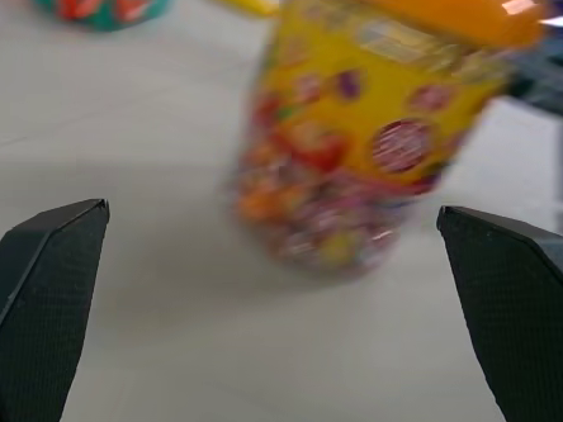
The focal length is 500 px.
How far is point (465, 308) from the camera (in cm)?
9.2
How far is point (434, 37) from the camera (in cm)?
23.1
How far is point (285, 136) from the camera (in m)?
0.302
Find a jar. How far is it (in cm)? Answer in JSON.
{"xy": [378, 93], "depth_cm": 25.4}
